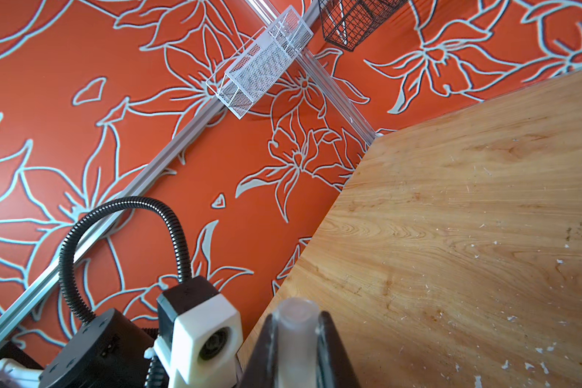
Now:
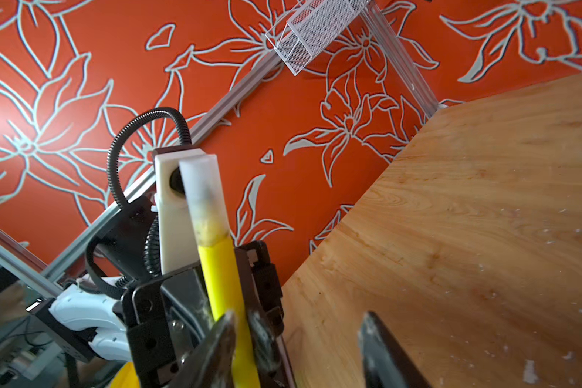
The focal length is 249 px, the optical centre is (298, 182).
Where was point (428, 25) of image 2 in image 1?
[355, 67]
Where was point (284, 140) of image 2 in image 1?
[235, 182]
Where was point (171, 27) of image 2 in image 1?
[102, 80]
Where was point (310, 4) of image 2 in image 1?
[248, 53]
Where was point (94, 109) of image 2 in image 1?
[8, 175]
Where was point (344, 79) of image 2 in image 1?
[288, 118]
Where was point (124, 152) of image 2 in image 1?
[48, 219]
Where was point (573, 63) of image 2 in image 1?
[471, 96]
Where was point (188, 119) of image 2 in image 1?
[128, 173]
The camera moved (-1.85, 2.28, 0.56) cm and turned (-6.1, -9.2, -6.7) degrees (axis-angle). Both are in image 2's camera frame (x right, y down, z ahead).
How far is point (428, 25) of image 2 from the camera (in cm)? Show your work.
In image 1: (355, 67)
Lens distortion: small, but non-square pixels can throw off triangulation
Estimated depth ≈ 63.1 cm
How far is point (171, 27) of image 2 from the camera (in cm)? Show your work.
In image 1: (102, 80)
Lens distortion: small, but non-square pixels can throw off triangulation
Estimated depth ≈ 60.1 cm
